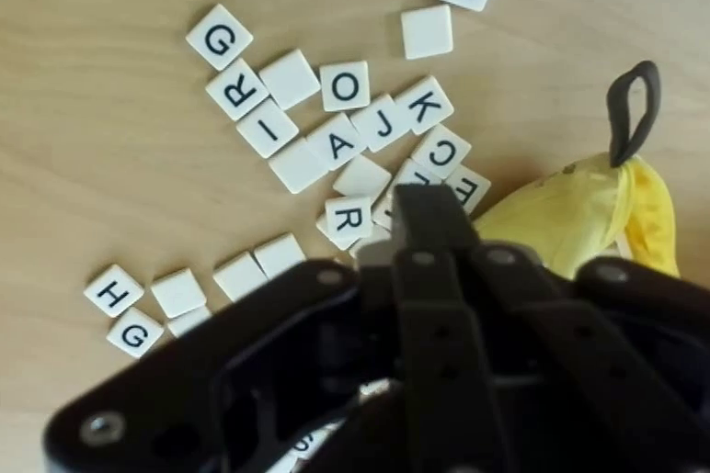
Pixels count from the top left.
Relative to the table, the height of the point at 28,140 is 0.0 in.
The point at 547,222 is 1.4 in above the table.
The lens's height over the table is 10.1 in.
